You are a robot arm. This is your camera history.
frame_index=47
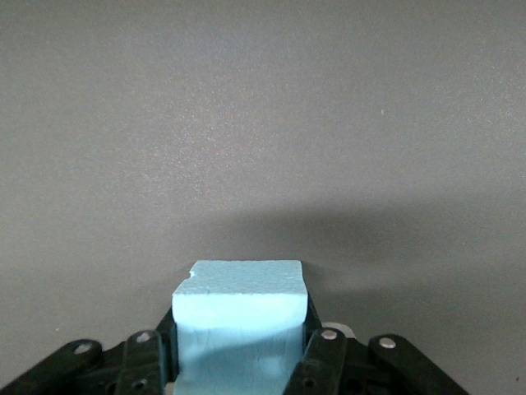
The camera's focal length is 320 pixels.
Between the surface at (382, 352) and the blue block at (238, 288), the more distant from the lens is the blue block at (238, 288).
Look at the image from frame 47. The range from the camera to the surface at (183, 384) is 12.8cm.
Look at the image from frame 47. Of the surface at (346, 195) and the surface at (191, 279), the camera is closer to the surface at (191, 279).
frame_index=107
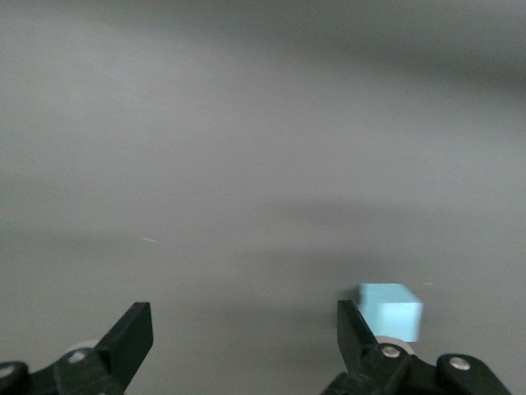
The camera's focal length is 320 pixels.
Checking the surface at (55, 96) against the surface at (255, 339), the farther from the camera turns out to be the surface at (255, 339).
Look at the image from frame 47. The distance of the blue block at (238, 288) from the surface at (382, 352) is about 5.9cm.
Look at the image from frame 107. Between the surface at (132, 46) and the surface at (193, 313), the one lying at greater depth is the surface at (193, 313).
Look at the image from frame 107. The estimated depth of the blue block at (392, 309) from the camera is 44.5cm.
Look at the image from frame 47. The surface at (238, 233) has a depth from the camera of 17.9cm.
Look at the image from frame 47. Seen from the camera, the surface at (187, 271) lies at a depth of 18.1cm.
